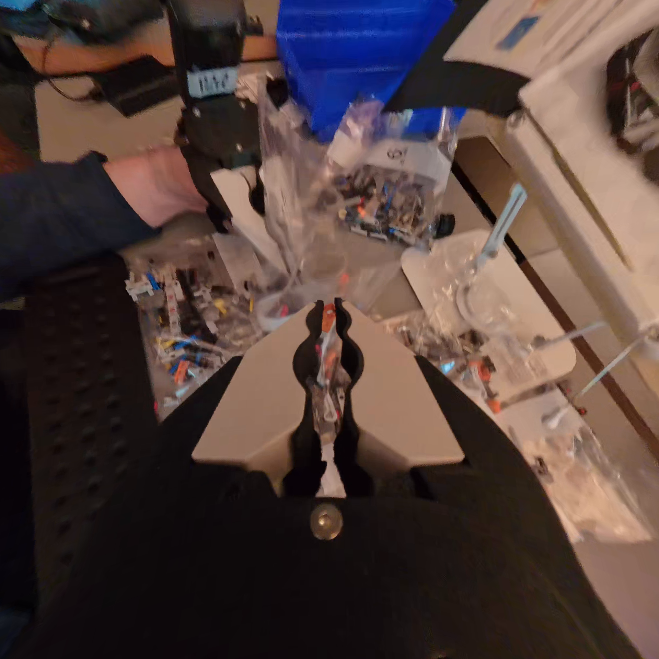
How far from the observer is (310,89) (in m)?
0.412

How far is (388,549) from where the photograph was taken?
4.6 cm

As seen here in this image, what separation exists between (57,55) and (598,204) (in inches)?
28.23

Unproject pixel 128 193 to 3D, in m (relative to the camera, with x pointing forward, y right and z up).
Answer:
(0.284, -0.206, 0.139)

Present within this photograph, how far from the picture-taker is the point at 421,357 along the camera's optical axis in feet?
0.311

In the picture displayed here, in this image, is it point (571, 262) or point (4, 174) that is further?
point (4, 174)

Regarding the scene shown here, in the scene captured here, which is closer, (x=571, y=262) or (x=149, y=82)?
(x=571, y=262)

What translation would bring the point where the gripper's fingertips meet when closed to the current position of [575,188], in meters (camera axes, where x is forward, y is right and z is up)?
(0.049, 0.179, 0.088)

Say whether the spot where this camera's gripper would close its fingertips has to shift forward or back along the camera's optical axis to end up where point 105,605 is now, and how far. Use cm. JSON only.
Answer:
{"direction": "back", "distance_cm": 11.2}

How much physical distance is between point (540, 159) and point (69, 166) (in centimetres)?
42.3

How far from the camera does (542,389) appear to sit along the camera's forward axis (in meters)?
0.307

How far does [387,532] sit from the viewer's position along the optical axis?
4.8 centimetres

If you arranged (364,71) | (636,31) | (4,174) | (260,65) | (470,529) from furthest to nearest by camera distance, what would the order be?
(260,65) → (364,71) → (4,174) → (636,31) → (470,529)

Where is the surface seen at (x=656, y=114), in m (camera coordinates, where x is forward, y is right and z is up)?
(0.176, 0.209, 0.137)

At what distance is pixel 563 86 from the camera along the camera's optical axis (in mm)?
208

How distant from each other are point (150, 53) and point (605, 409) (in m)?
0.839

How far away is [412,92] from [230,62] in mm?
250

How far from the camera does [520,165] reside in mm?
235

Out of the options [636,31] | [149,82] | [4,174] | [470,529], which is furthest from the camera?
[149,82]

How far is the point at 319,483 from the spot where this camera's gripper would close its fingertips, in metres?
0.203

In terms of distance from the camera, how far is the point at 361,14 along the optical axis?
468 millimetres

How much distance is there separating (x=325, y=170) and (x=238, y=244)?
0.547ft

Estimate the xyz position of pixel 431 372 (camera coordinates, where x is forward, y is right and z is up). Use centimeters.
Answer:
(8.9, 3.3, -1.4)

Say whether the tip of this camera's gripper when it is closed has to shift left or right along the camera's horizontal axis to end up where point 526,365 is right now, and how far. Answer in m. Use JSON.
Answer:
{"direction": "right", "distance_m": 0.226}

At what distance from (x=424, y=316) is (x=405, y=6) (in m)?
0.559

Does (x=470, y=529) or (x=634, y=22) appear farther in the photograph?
(x=634, y=22)

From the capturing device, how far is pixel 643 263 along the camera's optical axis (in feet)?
0.588
